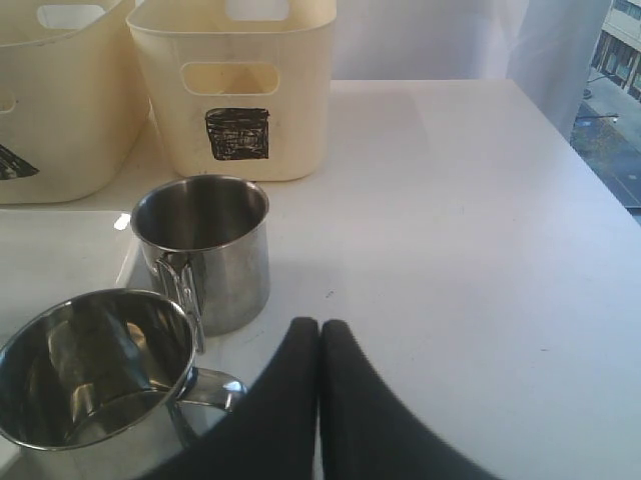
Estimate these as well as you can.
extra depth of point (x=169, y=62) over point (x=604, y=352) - 10.9 cm
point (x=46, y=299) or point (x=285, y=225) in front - point (x=46, y=299)
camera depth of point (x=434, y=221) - 46.0 cm
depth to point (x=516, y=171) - 53.2 cm
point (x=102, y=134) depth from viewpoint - 49.8 cm
